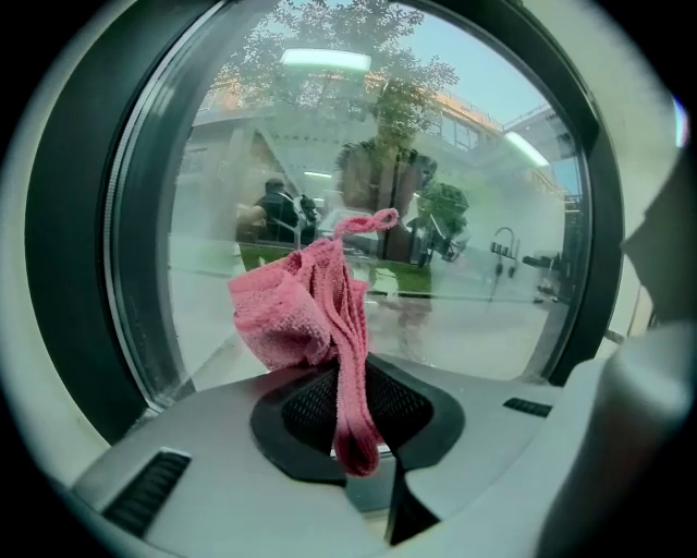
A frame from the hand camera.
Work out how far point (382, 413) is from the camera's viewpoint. around 72 mm
